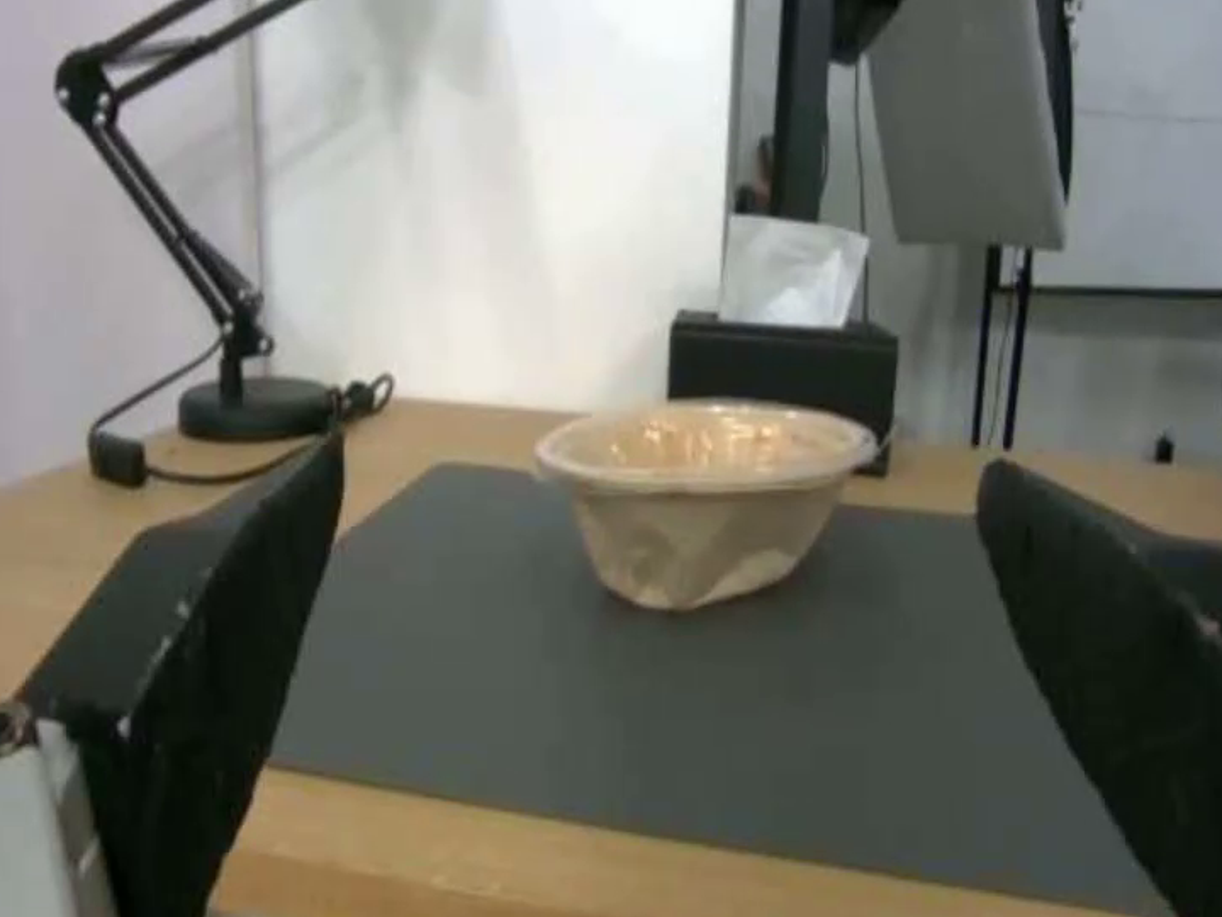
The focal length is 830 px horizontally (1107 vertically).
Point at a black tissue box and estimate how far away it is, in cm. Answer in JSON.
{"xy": [818, 369], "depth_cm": 71.8}
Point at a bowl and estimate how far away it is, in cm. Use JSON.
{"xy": [700, 496], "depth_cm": 41.8}
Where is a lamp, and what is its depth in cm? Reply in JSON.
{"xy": [106, 75], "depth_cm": 76.2}
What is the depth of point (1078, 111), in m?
2.465
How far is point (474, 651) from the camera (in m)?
0.424
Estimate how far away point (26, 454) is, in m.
1.025
